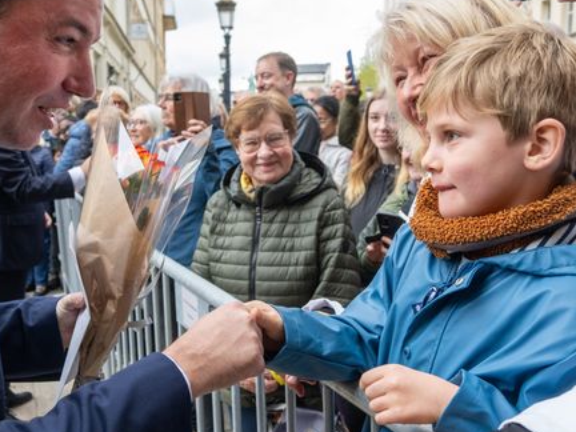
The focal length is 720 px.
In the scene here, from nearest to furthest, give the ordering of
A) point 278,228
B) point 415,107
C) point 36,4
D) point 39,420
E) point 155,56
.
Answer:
1. point 39,420
2. point 36,4
3. point 415,107
4. point 278,228
5. point 155,56

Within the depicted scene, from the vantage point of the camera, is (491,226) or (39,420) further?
(491,226)

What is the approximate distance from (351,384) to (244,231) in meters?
1.57

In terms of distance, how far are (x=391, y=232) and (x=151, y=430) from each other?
6.07 ft

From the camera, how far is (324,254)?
2.92 meters

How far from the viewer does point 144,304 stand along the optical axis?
310 cm

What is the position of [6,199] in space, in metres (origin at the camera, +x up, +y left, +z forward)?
(0.11, 1.85, 4.63)

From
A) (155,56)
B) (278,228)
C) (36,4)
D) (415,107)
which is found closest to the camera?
(36,4)

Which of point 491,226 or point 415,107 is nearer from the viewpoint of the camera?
point 491,226

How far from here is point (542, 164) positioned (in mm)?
1279

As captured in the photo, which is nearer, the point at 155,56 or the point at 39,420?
the point at 39,420

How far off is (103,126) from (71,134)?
5435 mm

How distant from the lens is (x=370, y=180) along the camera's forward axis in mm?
3842

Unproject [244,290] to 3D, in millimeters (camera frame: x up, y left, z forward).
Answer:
(-306, 183, 2971)

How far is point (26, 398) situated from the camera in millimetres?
4693

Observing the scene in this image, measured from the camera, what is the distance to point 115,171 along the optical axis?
1447 mm

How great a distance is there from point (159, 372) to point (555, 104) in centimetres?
81

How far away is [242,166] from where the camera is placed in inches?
124

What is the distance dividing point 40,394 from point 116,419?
415 cm

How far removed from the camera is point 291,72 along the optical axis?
5502 millimetres

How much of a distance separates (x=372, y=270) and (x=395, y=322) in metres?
1.58

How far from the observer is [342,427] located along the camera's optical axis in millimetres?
2182

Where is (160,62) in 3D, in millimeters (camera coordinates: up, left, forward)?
(12179, 10188, 57083)
